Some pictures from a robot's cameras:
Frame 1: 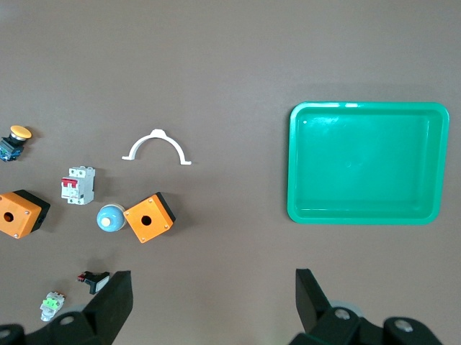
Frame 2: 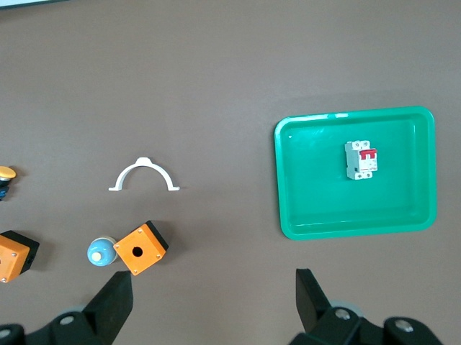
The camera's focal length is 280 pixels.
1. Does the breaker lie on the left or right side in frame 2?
right
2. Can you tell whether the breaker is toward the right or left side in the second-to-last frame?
left
